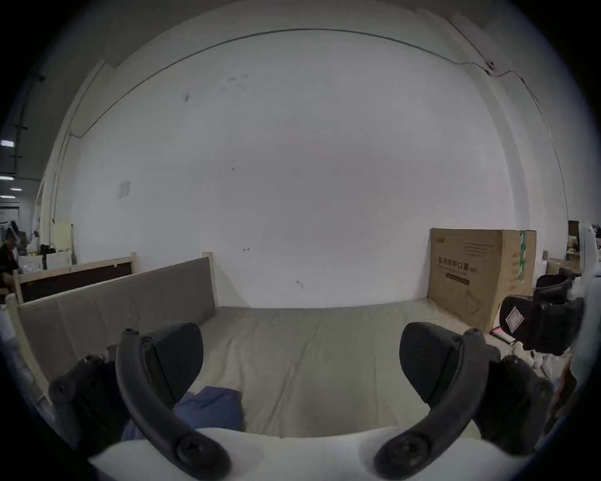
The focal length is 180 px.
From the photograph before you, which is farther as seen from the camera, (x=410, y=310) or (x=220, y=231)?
(x=220, y=231)

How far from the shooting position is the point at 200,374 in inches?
18.01

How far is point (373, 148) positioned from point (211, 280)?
139.1 cm

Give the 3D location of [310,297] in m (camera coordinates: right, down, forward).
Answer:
(0.059, 0.360, 1.101)

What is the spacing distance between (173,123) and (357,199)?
1671mm

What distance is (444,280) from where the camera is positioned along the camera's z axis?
87.9 cm

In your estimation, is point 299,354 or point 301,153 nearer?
point 299,354

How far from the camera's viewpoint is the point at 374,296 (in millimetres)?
1075

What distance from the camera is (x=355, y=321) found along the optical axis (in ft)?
2.843

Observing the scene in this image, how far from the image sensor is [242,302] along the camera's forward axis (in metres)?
1.129

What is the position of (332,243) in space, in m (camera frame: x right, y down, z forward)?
(0.196, 0.015, 1.075)

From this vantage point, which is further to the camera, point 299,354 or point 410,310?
point 410,310

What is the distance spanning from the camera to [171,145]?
3.575ft

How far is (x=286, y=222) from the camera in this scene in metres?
1.084

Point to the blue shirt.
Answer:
[211,411]

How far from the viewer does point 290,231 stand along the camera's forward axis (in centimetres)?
108.6

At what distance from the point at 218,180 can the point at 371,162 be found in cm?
103.2

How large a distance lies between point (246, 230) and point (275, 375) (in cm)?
84.2
